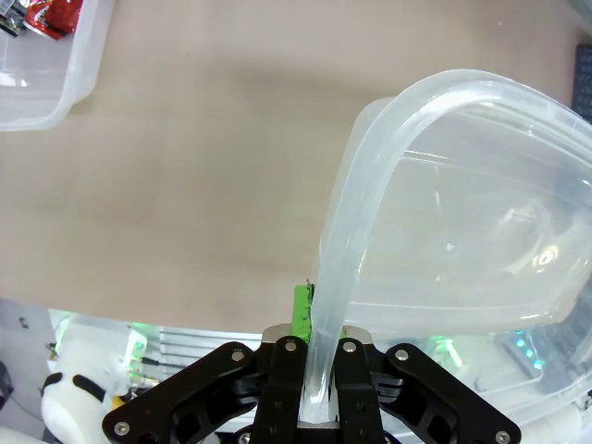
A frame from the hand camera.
[request] From the camera, how far is the point at (x=67, y=173)? In mm, please.
[reply] Approximately 315 mm
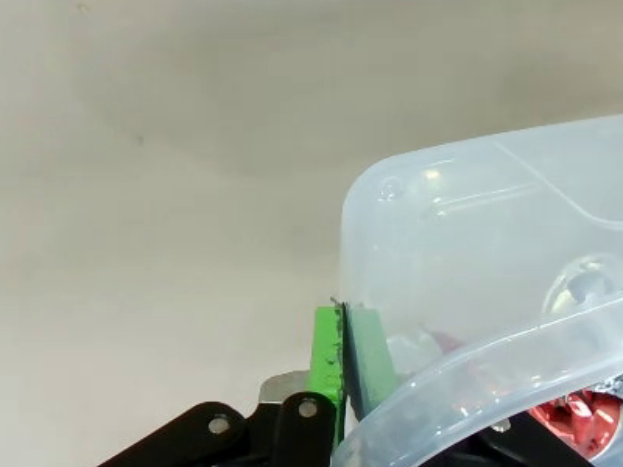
[request] From the camera, how far is the point at (x=162, y=167)? In mm, please.
[reply] Approximately 306 mm
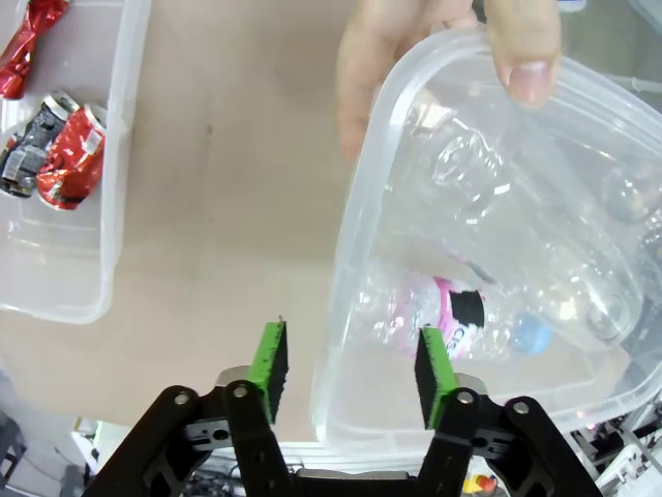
[request] From the camera, how far is the point at (x=214, y=125)? In mm, please.
[reply] Approximately 327 mm
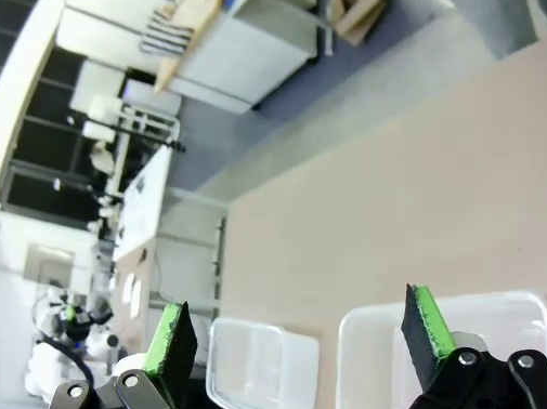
[request] From the camera, how far is the point at (x=429, y=237)? In mm, please.
[reply] Approximately 594 mm
